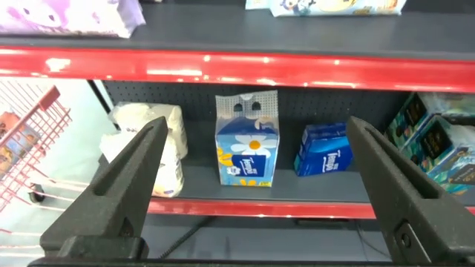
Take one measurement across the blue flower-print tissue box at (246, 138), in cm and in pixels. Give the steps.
Real size ≈ 13.0 cm
Edges: (215, 138), (278, 138)
Apparent size = 278 - 215 = 63 px
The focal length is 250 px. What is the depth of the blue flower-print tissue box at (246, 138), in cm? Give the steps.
Distance from the camera = focal length × real size / apparent size = 250 × 13.0 / 63 = 51.6 cm
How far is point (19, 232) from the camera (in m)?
1.032
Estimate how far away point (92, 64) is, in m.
0.323
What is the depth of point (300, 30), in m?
0.352
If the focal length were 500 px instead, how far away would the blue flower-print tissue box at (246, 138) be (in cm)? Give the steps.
Distance from the camera = focal length × real size / apparent size = 500 × 13.0 / 63 = 103.2 cm
